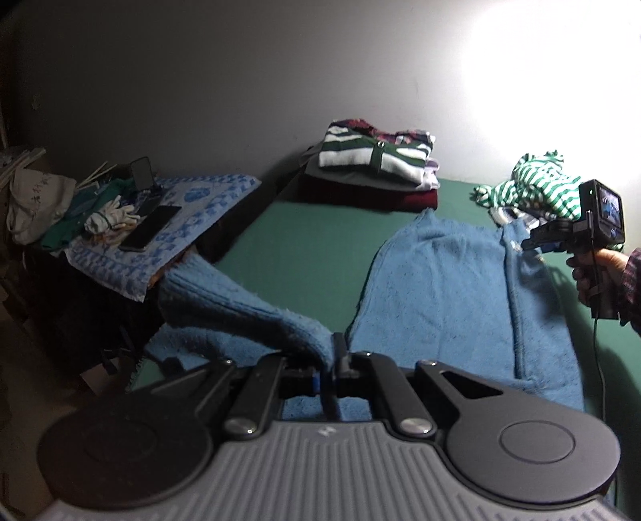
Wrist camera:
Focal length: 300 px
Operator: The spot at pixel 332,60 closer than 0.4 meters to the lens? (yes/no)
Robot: no
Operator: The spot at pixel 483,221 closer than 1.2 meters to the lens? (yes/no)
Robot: yes
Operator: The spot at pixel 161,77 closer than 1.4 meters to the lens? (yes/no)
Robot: yes
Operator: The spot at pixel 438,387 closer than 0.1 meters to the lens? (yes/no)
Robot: yes
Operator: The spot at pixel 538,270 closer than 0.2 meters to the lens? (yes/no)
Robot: no
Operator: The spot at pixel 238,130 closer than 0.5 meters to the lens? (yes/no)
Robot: no
